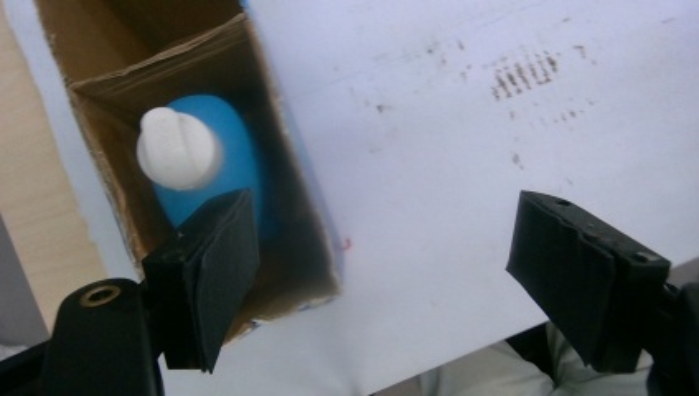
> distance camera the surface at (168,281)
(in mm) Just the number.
64
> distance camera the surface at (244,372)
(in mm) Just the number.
344
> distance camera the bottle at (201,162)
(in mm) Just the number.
152
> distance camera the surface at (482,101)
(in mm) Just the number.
355
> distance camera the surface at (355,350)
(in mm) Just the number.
348
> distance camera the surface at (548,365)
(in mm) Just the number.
558
